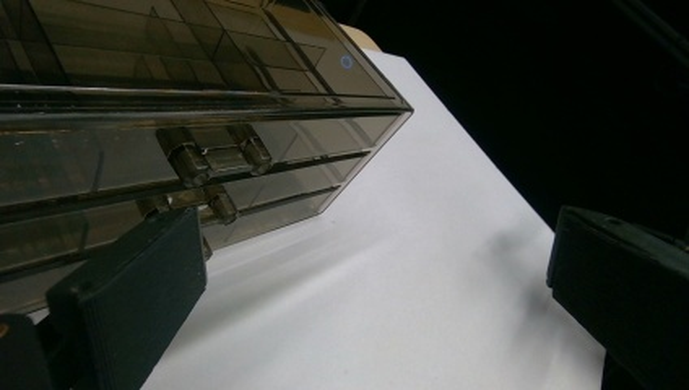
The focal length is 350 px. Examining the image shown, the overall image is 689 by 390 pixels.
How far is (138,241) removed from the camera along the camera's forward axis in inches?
2.66

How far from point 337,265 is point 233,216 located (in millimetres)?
110

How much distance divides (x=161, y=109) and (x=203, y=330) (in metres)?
0.116

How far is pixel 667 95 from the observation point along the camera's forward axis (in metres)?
0.862

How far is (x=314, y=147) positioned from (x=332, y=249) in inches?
4.09

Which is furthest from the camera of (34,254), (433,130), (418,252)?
(433,130)

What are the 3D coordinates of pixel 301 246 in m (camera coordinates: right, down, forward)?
(-0.027, 0.034, 0.233)

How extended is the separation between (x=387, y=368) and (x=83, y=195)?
0.610 ft

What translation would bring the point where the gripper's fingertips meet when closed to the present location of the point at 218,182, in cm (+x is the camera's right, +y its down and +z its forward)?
(-5.9, -1.1, 2.4)

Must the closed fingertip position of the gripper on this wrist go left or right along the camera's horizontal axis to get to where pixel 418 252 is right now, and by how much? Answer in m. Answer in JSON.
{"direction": "right", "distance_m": 0.054}

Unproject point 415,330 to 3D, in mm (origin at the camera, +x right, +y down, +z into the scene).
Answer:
(51, 96, 246)

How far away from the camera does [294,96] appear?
0.439ft

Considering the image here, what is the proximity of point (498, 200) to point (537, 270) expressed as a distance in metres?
0.103

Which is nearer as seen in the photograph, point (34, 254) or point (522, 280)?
point (34, 254)

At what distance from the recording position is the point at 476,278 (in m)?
0.332

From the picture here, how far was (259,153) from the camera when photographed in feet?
0.408

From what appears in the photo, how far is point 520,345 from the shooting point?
309 millimetres

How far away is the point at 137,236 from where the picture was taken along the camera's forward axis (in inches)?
2.75

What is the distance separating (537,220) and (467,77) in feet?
2.737

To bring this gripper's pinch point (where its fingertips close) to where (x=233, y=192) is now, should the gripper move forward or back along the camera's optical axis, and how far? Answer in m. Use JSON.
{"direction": "forward", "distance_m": 0.039}

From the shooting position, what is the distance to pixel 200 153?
0.110 metres

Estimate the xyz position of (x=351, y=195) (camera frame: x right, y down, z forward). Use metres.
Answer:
(0.007, 0.001, 0.297)

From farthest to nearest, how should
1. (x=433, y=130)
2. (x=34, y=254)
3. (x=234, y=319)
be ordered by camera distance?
(x=433, y=130) → (x=234, y=319) → (x=34, y=254)

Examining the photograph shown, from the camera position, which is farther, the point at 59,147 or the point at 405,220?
the point at 405,220

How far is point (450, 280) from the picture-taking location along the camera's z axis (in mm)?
307

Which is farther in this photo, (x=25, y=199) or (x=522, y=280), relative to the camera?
(x=522, y=280)

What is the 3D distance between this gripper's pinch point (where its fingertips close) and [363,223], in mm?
173
